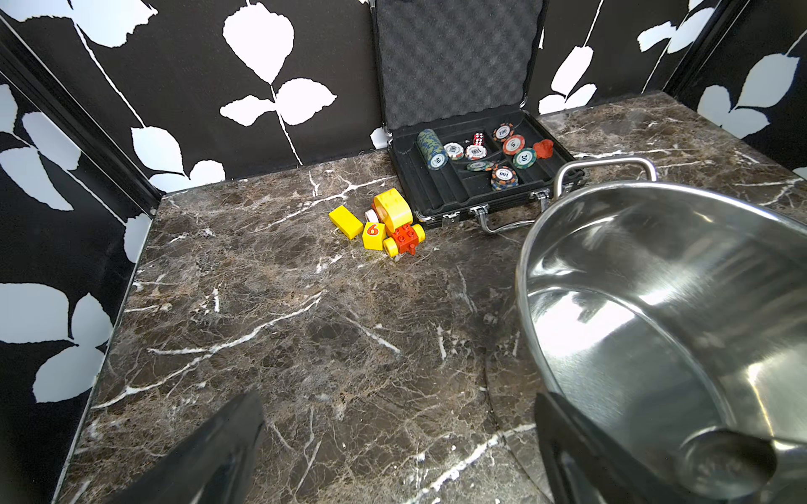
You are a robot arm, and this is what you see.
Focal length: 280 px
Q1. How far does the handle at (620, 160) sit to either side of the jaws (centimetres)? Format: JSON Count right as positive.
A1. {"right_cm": 21.8}

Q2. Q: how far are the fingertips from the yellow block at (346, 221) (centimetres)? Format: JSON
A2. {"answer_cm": 38.2}

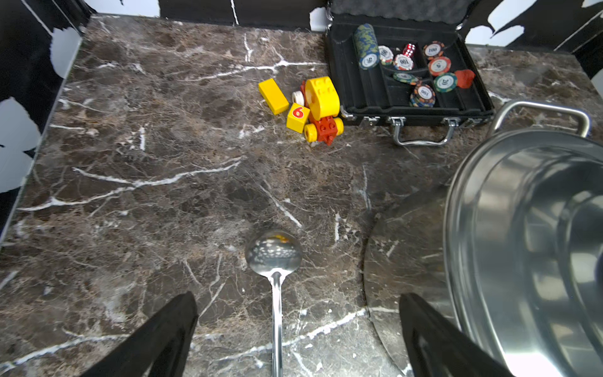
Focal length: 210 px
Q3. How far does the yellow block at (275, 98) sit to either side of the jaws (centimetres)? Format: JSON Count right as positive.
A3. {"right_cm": -3.6}

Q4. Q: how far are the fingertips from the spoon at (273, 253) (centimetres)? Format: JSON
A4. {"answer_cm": 16.5}

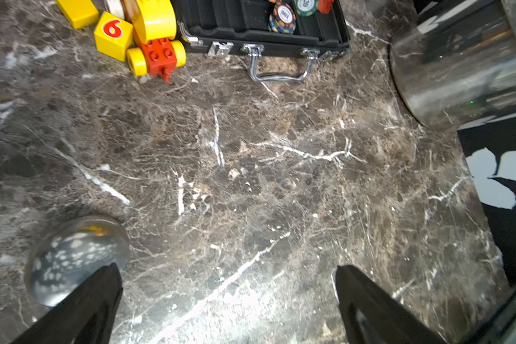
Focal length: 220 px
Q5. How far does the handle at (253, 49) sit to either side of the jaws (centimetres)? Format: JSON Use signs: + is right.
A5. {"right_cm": 3.5}

